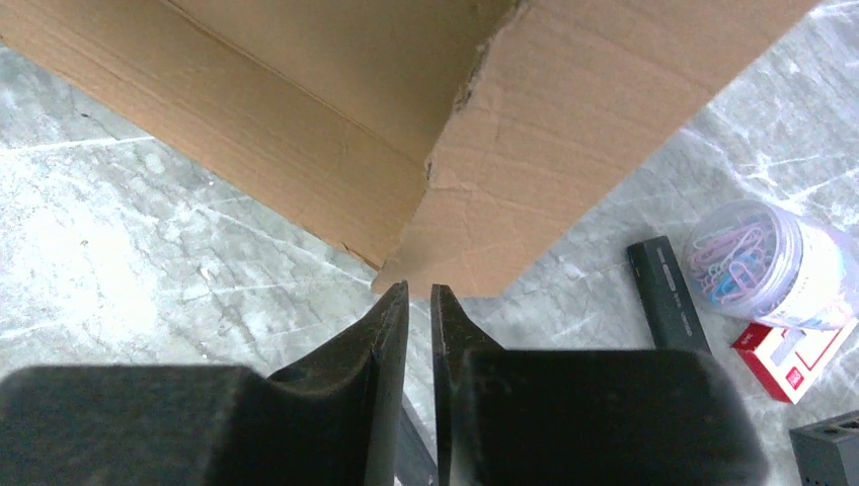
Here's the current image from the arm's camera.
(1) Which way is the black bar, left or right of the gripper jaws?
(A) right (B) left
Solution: A
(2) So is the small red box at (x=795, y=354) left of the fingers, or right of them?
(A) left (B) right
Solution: B
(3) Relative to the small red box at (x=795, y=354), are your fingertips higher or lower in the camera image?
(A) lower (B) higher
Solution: B
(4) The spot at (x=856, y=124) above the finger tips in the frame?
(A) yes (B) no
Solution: A
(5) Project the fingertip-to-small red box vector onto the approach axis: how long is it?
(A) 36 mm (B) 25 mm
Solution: B
